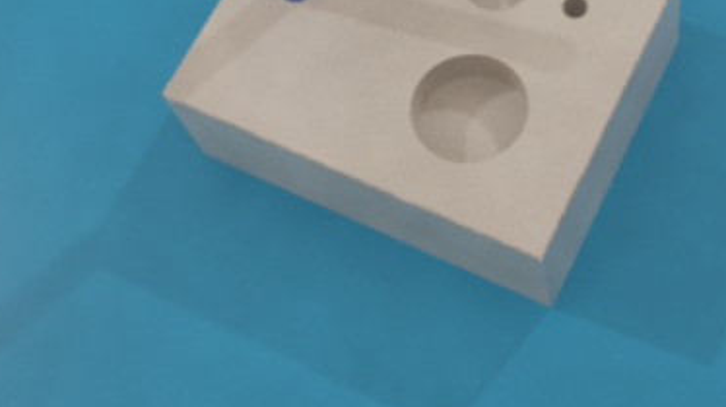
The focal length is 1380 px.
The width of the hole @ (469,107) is 3.0 centimetres.
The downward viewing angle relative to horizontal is 67°.
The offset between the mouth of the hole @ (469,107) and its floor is 1.3 centimetres.
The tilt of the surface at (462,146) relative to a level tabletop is 0°.
